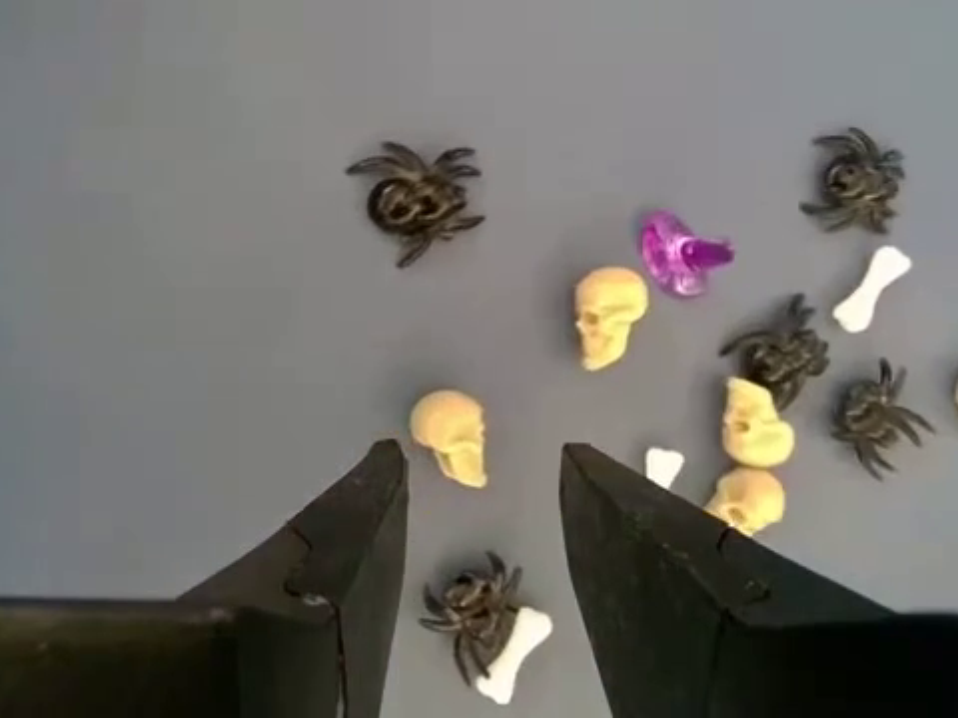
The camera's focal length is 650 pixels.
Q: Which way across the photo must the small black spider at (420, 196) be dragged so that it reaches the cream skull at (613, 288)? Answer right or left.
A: Right
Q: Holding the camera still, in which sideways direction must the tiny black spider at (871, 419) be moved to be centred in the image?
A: Left
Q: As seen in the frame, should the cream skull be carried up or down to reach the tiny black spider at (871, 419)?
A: Down
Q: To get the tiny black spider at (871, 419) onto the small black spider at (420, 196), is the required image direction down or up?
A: Up
